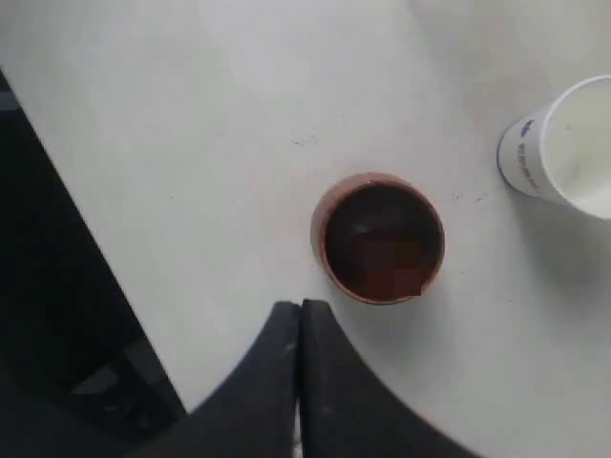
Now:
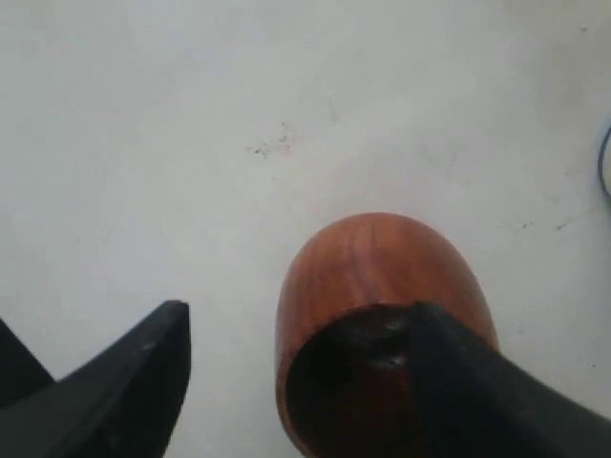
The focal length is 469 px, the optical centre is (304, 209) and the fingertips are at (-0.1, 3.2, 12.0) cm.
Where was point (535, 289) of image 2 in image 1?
[467, 242]
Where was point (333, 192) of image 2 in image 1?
[342, 169]
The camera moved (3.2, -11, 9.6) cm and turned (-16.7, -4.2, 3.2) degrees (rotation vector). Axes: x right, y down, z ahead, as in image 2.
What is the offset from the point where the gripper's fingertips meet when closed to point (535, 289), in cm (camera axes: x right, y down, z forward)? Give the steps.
In image 1: (467, 242)
Lens distortion: small
With the camera's turn undone = (467, 242) rotated by (16.7, 4.2, -3.2) degrees = (509, 92)
Disparity in y = 92 - 289 = -197 px
Pixels from centre = 92 - 209 = -117 px
Depth = (focal length * move down - pixels from centre * move ahead) / disparity = (469 * (-11) - (-117) * 9.6) / (-197) = (-5159 - (-1123.2)) / (-197) = -4035.8 / (-197) = 20.5 cm
Right of the camera = (x - centre x) * depth / focal length = (535 - 304) * 20.5 / 469 = 10.1 cm
Down from the camera = (y - centre y) * depth / focal length = (289 - 209) * 20.5 / 469 = 3.5 cm
From the fingertips = (right, down, depth) - fingertips = (10.1, 3.5, 20.5) - (-0.1, 3.2, 12.0) = (10.2, 0.3, 8.5) cm
Between the fingers? no
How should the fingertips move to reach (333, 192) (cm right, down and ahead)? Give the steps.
In image 1: (342, 169)
Lens distortion: small
With the camera's turn undone = (342, 169) rotated by (16.7, 4.2, -3.2) degrees = (375, 19)
Disparity in y = 19 - 192 = -173 px
Pixels from centre = 19 - 209 = -190 px
Depth = (focal length * move down - pixels from centre * move ahead) / disparity = (469 * (-11) - (-190) * 9.6) / (-173) = (-5159 - (-1824)) / (-173) = -3335 / (-173) = 19.3 cm
Right of the camera = (x - centre x) * depth / focal length = (333 - 304) * 19.3 / 469 = 1.2 cm
Down from the camera = (y - centre y) * depth / focal length = (192 - 209) * 19.3 / 469 = -0.7 cm
From the fingertips = (right, down, depth) - fingertips = (1.2, -0.7, 19.3) - (-0.1, 3.2, 12.0) = (1.3, -3.9, 7.3) cm
Between the fingers? no
